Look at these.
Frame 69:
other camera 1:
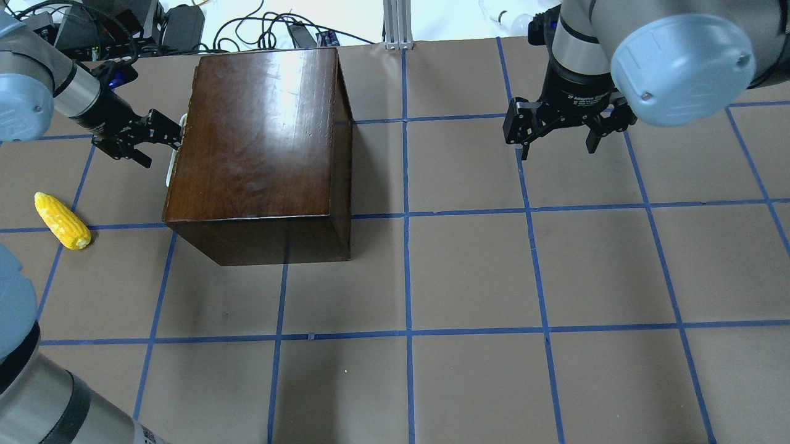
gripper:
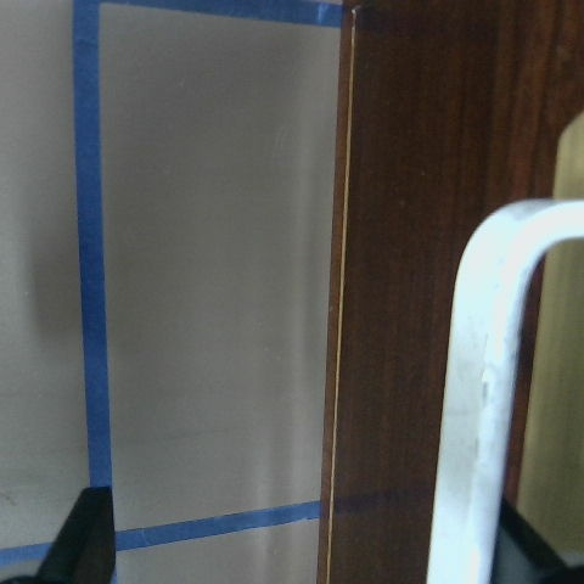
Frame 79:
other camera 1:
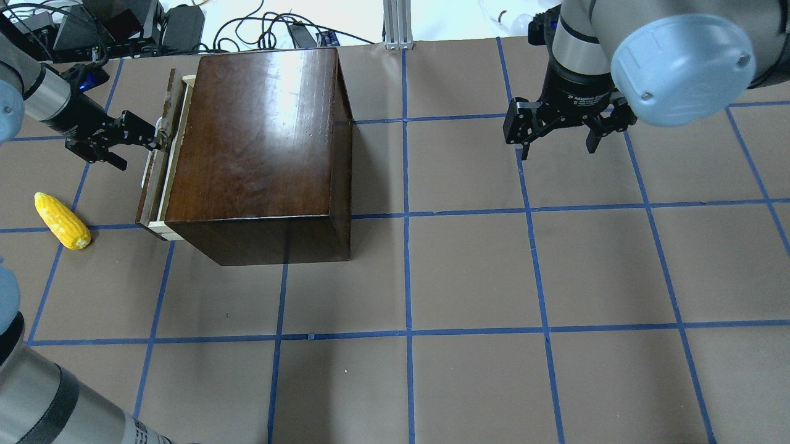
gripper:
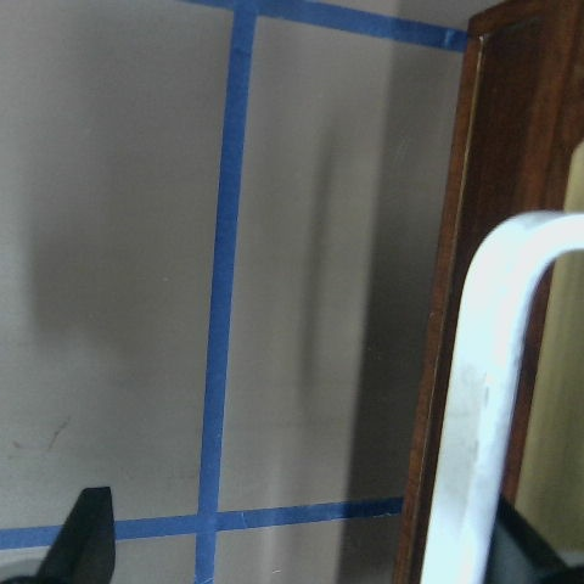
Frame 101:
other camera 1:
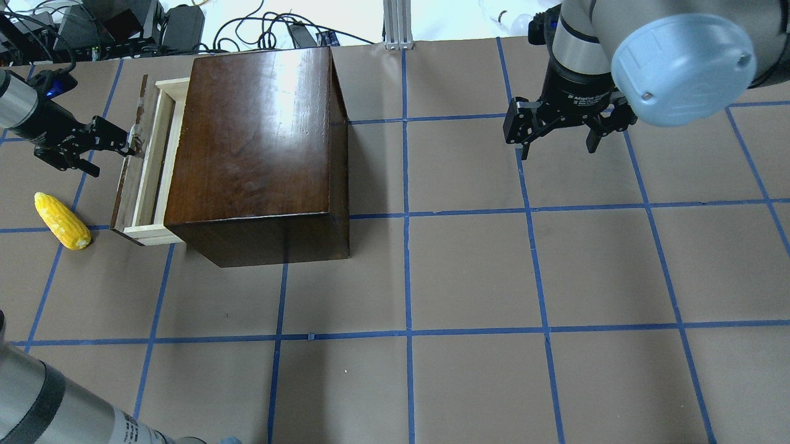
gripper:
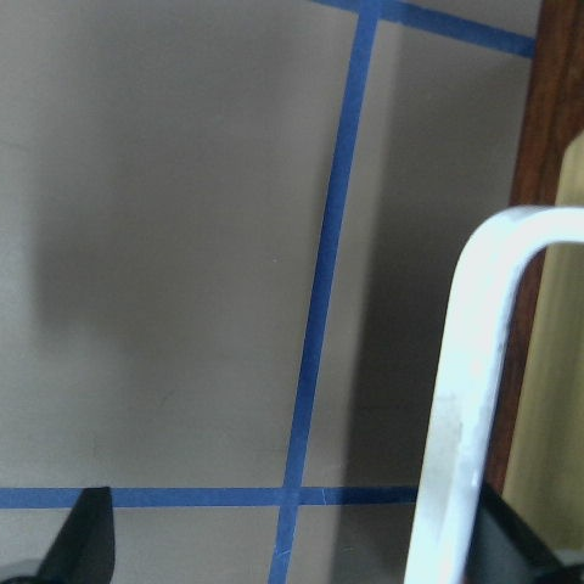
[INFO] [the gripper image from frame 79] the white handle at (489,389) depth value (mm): 133
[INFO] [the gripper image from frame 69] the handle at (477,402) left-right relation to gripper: right
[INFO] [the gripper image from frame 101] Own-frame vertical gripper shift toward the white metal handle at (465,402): up
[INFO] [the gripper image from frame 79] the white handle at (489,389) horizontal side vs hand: right
